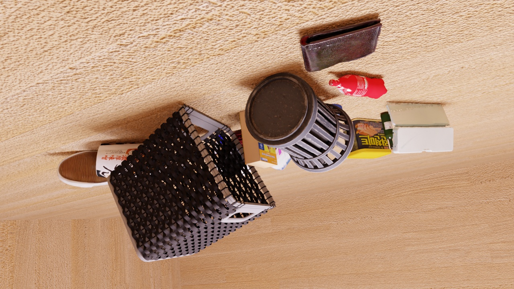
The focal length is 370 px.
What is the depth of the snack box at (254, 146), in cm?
88.0
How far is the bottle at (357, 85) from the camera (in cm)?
74.1
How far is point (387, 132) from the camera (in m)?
0.994
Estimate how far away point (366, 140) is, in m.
1.038
